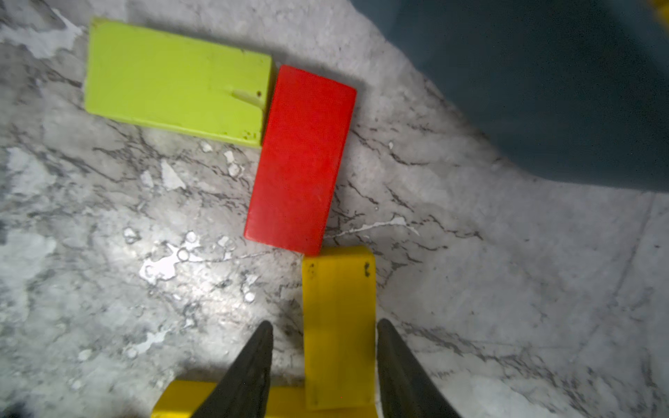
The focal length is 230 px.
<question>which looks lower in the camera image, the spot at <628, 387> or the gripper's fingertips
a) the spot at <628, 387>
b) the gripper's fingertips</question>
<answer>a</answer>
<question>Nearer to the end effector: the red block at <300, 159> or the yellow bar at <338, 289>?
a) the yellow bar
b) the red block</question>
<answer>a</answer>
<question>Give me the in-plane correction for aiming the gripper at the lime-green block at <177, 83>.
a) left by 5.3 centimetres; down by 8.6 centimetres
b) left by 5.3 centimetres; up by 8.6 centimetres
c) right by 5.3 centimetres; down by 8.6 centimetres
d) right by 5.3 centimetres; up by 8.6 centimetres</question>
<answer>b</answer>
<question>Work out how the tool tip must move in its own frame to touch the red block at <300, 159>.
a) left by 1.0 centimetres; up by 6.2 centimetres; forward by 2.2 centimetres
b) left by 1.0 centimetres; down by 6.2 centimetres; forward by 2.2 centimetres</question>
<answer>a</answer>
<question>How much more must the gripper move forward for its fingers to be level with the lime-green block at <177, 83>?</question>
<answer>2.9 centimetres</answer>
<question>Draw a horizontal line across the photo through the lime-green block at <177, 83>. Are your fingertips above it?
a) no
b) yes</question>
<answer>a</answer>
